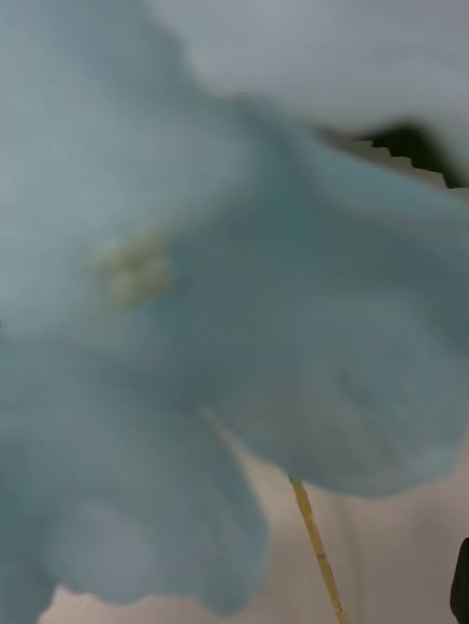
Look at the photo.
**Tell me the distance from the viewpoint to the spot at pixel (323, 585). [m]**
0.153

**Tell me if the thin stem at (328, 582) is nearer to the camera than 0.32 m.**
yes

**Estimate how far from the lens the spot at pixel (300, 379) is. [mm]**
142

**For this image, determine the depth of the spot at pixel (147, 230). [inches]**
5.3

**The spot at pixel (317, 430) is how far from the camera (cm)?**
14.4

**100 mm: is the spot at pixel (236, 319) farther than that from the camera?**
yes

